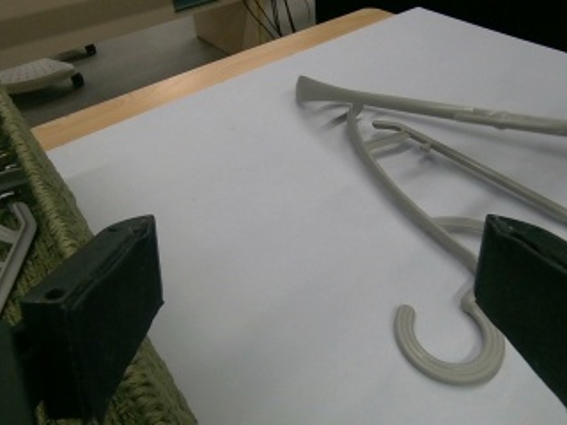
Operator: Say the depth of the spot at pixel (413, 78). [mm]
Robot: 475
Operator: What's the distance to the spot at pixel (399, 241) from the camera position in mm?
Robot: 294
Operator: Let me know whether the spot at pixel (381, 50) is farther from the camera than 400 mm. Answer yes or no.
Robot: Yes.
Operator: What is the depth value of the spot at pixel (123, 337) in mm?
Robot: 77
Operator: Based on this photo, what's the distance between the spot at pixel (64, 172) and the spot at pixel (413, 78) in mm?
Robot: 407
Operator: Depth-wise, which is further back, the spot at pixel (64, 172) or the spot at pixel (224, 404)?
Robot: spot at pixel (64, 172)
